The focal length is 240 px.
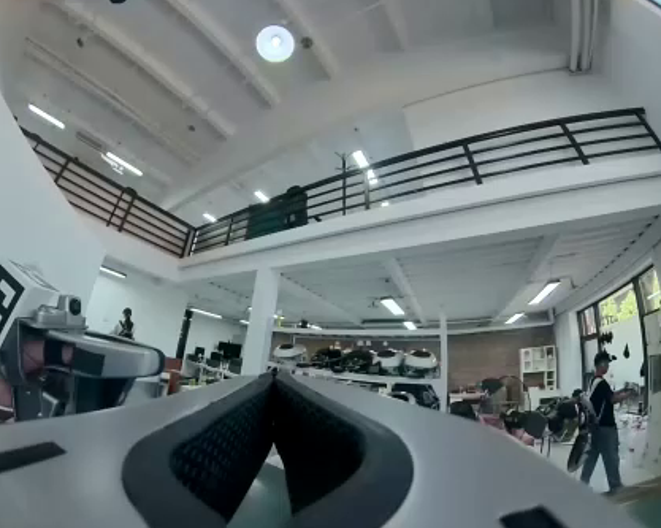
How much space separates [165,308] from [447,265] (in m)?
6.18

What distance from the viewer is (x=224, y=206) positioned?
23.407ft

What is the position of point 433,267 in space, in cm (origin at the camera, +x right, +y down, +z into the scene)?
(153.9, 4.8, 356.9)

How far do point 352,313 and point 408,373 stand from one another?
14.933 feet

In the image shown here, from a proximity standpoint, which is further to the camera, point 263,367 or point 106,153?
point 106,153

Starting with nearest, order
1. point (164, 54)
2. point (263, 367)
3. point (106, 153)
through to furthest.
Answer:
point (263, 367), point (164, 54), point (106, 153)

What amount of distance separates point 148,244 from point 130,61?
435.8 centimetres

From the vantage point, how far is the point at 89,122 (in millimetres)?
4097

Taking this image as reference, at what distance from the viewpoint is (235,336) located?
353.45 inches

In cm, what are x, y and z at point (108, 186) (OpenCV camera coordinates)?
(-450.7, -166.0, 348.8)

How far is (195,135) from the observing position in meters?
5.35

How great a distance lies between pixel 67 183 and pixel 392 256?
17.894 ft

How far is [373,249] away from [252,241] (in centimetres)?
181.8

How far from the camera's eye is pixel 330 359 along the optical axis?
264.8cm

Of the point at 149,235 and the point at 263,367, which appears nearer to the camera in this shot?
the point at 263,367

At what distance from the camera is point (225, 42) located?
3360 millimetres

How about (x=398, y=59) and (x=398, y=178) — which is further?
(x=398, y=59)

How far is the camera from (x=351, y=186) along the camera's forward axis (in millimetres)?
3421

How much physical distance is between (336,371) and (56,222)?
325.9 cm

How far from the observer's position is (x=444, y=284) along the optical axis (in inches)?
166.52

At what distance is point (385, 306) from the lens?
436.6cm

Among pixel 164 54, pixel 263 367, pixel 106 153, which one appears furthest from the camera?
pixel 106 153

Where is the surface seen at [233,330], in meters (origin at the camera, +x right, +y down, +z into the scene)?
(-3.864, 2.766, 9.005)
